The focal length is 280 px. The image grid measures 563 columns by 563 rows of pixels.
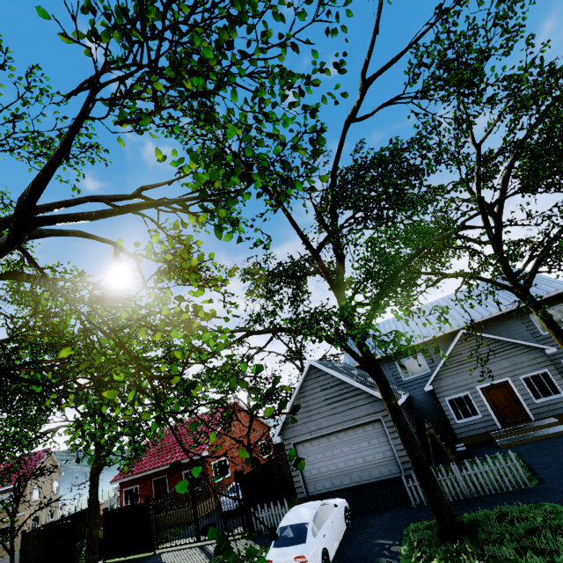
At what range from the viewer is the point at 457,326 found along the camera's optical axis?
19.6 meters

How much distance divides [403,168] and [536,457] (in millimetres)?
12880

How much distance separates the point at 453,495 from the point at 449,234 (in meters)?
9.58

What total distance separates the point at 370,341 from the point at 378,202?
57.9 ft

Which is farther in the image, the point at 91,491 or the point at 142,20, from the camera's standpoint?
the point at 91,491

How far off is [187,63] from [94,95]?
1159 mm

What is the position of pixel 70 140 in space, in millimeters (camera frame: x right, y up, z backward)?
(-2460, 1649, -3287)

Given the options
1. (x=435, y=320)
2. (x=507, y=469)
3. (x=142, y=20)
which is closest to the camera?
(x=142, y=20)

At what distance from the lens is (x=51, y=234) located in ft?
26.8

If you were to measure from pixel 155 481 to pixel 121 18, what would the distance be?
1148 inches

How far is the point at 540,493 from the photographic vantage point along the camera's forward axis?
29.4 feet

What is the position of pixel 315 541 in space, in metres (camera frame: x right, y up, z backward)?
(1.03, -7.91, -8.57)

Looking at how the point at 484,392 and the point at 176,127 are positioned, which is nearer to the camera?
the point at 176,127

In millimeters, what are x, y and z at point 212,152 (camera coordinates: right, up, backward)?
(-861, 1606, -3508)

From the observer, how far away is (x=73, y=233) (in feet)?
29.0

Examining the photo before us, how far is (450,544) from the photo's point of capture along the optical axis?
778 centimetres

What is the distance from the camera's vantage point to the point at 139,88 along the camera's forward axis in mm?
4078

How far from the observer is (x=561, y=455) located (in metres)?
10.9

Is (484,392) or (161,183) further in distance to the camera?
(484,392)

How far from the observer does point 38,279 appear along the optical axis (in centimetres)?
323

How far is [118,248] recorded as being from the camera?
10828 millimetres

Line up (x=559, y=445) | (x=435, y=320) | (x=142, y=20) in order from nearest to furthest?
1. (x=142, y=20)
2. (x=559, y=445)
3. (x=435, y=320)

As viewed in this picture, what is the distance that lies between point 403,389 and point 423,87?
62.2 ft
